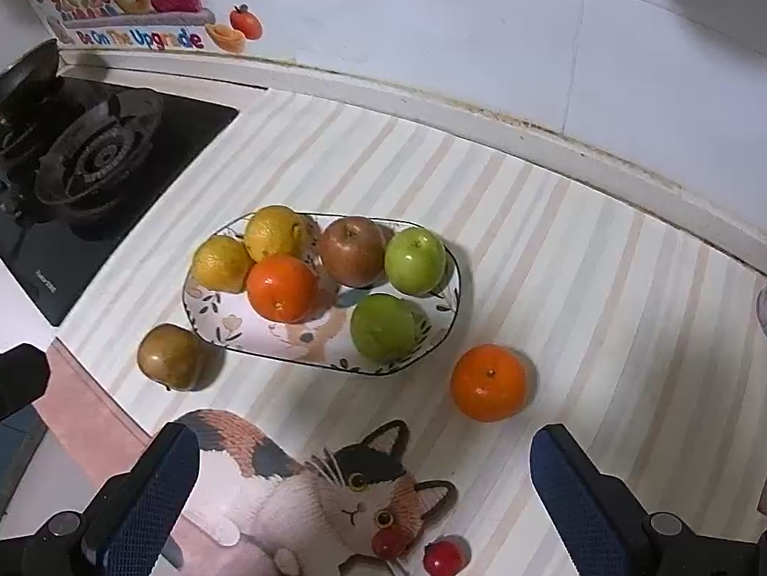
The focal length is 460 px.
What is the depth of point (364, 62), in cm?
51.5
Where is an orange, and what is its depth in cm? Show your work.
Position in the image: (486, 376)
Edge pixels: (489, 344), (489, 421)
Apparent size = 421 - 344 = 77 px
Actual size ~ 6.2 cm
Distance from the camera = focal length * actual size / apparent size = 460 * 6.2 / 77 = 37.0 cm
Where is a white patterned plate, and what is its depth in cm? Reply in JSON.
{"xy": [224, 319], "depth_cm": 45.1}
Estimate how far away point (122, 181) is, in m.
0.594
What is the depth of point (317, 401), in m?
0.408
